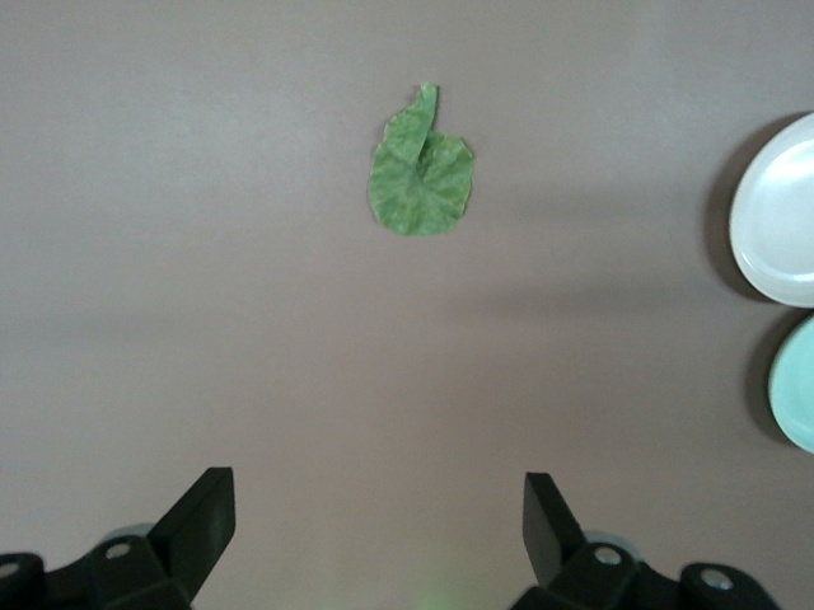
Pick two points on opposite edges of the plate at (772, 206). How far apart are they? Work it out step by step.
Physical size ≈ 16.2 cm
Edges: (772, 140), (772, 298)
Size in the image = 298 − 140 = 158 px
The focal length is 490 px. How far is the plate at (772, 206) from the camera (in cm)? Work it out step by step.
Depth = focal length × physical size ÷ size in the image = 490 × 16.2 ÷ 158 = 50.2 cm
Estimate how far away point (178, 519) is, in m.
0.123
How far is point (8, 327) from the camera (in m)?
0.551
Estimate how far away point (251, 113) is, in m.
0.490
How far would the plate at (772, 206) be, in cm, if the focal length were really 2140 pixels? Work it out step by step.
Depth = focal length × physical size ÷ size in the image = 2140 × 16.2 ÷ 158 = 219.4 cm
